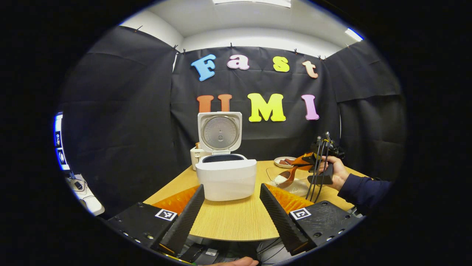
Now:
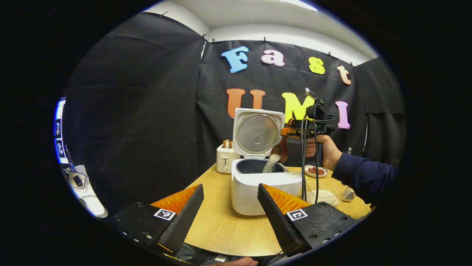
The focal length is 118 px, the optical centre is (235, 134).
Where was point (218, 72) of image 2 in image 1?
[189, 82]
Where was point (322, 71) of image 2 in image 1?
[286, 69]
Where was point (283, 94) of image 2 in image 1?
[248, 95]
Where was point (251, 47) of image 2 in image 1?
[218, 54]
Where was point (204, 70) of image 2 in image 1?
[176, 80]
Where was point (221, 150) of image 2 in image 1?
[194, 151]
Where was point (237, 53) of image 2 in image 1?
[205, 61]
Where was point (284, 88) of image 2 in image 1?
[250, 90]
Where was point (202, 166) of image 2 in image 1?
[183, 168]
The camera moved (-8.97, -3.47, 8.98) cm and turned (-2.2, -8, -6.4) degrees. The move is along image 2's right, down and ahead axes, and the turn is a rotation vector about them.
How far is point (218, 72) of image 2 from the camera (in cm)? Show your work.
In image 1: (189, 82)
Lens distortion: too large to triangulate
Estimated depth ≈ 87.9 cm
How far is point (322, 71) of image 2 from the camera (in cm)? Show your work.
In image 1: (286, 69)
Lens distortion: too large to triangulate
Estimated depth ≈ 70.2 cm
